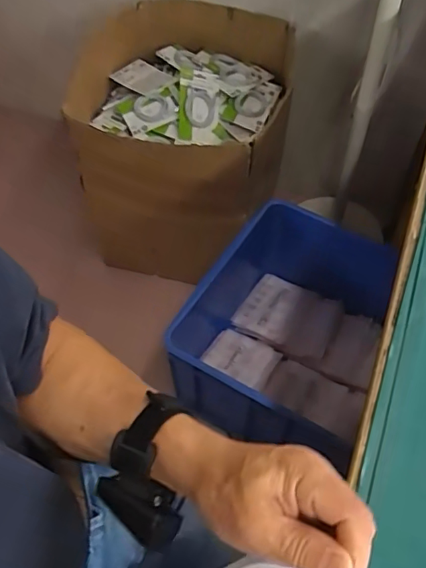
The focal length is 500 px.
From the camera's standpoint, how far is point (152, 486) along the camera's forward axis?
1.172 ft

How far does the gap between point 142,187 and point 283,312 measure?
0.50 metres

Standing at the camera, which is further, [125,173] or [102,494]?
[125,173]

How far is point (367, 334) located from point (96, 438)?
1.02m

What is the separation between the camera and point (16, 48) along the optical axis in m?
1.70

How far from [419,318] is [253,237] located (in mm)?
715

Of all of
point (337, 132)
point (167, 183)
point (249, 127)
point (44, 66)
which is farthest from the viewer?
point (44, 66)

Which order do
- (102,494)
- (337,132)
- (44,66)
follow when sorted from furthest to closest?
(44,66), (337,132), (102,494)

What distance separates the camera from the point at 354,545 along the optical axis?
26.8 centimetres

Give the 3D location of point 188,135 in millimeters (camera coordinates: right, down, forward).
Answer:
(-59, -354, 1234)

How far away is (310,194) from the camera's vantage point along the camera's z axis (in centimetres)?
161.0

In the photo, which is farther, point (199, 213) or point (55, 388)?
point (199, 213)

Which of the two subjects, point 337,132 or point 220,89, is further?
point 337,132

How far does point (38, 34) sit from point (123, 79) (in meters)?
0.51

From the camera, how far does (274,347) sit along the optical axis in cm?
126.5

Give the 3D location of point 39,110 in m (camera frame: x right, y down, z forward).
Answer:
(-0.613, -0.610, 1.830)

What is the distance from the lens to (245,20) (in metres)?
1.34

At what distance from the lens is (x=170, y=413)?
35.5 centimetres

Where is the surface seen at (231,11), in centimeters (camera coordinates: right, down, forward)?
(5.0, -70.1, 135.1)

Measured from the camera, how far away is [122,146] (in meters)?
1.04

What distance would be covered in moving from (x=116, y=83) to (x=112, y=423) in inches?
45.95

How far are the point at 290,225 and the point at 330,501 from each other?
0.91 m

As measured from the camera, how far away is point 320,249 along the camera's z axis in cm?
111.9
